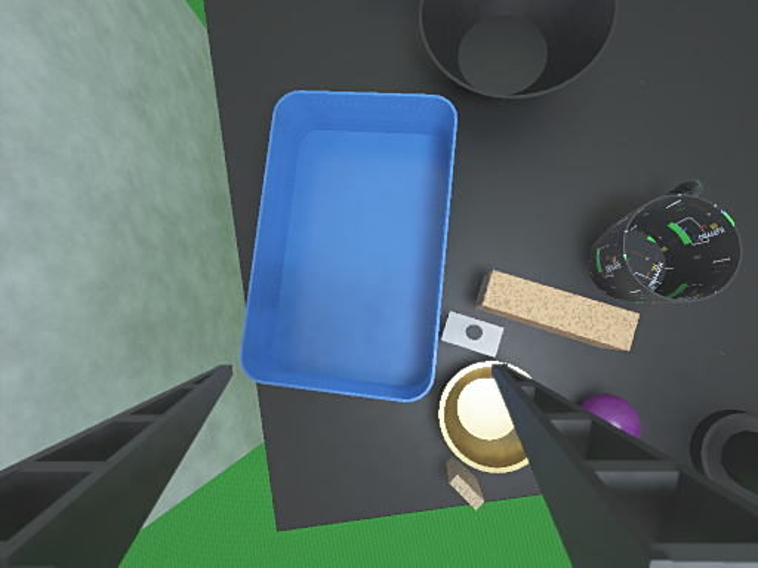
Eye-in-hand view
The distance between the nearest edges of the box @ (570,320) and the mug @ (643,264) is 0.5in.
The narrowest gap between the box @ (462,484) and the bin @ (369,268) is 3.3in.
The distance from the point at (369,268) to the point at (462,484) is 9.9in.
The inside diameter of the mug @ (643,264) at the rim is 3.7in.
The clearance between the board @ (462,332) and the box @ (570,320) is 0.5in.
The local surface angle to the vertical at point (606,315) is 90°.
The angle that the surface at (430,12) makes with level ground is 58°.
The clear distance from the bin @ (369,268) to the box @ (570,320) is 1.6in.
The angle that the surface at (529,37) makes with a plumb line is 90°.
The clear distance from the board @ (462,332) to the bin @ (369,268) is 0.2in.
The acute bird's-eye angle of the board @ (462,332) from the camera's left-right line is 18°.
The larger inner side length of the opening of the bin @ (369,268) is 12.2in.
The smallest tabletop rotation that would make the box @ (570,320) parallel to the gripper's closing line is 19°.
